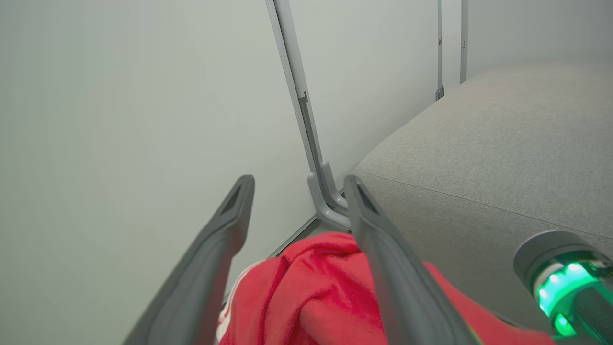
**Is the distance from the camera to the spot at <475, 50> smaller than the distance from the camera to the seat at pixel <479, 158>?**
No.

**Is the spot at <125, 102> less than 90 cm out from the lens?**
Yes.

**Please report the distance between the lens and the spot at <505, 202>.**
I'd say 35.6 cm.

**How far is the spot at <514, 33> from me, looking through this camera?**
About 108.6 cm from the camera.

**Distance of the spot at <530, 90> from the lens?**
About 63.0 cm from the camera.

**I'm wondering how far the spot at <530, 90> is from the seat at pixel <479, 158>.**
approx 41.0 cm

